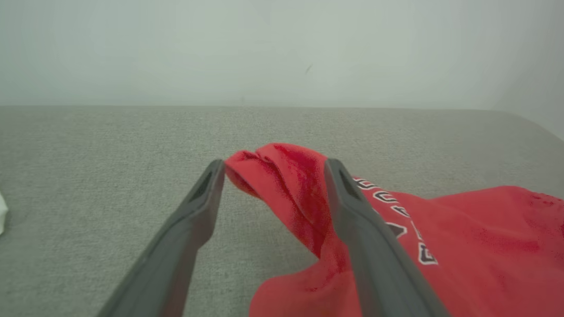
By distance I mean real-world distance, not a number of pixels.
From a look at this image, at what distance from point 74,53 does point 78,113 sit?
6.58 inches

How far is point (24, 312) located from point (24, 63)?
0.418m

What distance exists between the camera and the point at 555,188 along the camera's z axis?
29.9 cm

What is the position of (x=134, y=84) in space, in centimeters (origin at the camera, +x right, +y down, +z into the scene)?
(-25.3, -12.7, 42.1)

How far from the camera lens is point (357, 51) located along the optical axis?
48.5 cm

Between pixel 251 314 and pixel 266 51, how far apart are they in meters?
0.411

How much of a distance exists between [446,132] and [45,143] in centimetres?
48.4

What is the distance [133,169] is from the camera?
0.691 ft

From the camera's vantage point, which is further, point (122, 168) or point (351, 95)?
point (351, 95)

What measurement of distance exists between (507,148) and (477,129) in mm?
50

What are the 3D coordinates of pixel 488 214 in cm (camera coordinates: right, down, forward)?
(18.5, 5.1, 22.5)

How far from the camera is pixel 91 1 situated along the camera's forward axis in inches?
13.14

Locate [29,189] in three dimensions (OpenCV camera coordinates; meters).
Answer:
(-0.195, 0.024, 0.179)

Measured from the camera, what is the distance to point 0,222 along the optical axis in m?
0.150

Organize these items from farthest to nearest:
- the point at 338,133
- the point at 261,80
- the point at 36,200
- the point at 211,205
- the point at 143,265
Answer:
the point at 261,80 > the point at 338,133 > the point at 36,200 > the point at 211,205 > the point at 143,265

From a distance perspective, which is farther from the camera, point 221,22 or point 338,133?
point 221,22

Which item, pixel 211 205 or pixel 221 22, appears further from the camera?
pixel 221 22

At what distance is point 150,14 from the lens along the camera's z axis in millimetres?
363

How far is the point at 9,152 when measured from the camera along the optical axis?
0.205 m

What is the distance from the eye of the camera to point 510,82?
2.074 ft

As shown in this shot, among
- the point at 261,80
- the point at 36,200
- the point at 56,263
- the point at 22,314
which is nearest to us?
the point at 22,314

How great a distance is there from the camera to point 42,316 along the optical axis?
4.83 inches

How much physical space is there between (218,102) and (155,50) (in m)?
0.136
